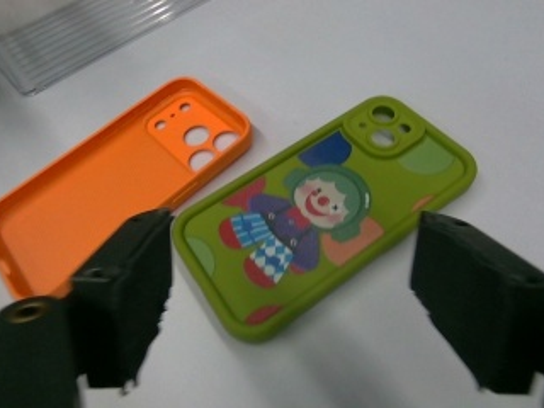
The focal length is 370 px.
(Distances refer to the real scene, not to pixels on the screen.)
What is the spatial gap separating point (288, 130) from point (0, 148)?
194 mm

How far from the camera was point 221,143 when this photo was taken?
22.5 centimetres

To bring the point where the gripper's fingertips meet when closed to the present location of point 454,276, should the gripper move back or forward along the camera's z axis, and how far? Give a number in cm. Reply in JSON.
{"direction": "back", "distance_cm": 2.9}

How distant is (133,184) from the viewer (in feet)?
0.695

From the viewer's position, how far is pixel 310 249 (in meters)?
0.173

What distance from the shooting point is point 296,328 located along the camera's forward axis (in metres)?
0.165

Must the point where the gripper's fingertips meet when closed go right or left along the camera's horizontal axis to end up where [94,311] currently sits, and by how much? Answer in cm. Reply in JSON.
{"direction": "left", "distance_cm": 3.7}

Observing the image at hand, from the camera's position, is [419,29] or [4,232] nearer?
[4,232]

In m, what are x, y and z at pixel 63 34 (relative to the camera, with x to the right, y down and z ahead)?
(-0.175, -0.142, 0.300)

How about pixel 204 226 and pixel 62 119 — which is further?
pixel 62 119

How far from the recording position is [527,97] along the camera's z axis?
222 millimetres

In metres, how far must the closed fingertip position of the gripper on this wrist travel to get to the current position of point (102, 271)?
0.057

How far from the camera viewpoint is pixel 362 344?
0.525 feet

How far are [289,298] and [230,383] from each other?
0.144 feet

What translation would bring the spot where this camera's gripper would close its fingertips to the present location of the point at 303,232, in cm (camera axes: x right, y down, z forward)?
(1.1, 0.5, 6.5)

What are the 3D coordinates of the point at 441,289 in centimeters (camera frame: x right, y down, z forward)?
(4.0, 2.0, 8.9)

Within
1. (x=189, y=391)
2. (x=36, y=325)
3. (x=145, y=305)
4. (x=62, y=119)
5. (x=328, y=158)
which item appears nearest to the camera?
(x=36, y=325)

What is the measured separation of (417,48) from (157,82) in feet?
0.594

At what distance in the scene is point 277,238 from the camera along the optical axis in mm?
177

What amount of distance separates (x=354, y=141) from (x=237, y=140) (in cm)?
6.5

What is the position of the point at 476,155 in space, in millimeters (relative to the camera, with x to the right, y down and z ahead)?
(111, -26, 205)

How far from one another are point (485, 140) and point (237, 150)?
0.139 meters

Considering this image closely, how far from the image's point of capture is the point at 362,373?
15.4 centimetres

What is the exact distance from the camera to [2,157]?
23.6 cm

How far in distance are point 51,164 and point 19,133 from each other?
5.6 centimetres

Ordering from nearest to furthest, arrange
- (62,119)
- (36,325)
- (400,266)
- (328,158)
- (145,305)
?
1. (36,325)
2. (145,305)
3. (400,266)
4. (328,158)
5. (62,119)

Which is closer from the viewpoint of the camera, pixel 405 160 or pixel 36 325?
pixel 36 325
